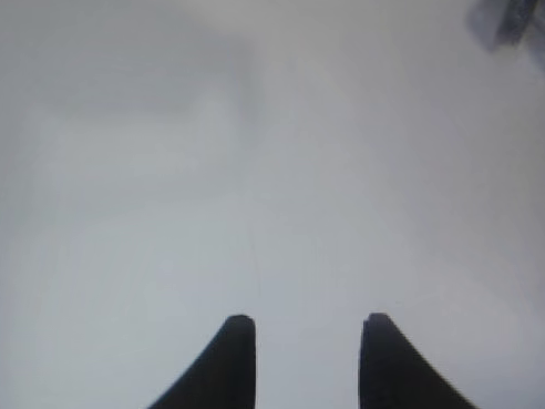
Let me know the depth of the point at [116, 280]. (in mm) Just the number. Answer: 356
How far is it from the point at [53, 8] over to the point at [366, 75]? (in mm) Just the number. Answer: 192
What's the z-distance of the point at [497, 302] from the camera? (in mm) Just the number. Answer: 337
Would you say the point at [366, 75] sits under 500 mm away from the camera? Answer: yep
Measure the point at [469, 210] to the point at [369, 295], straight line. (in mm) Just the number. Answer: 81
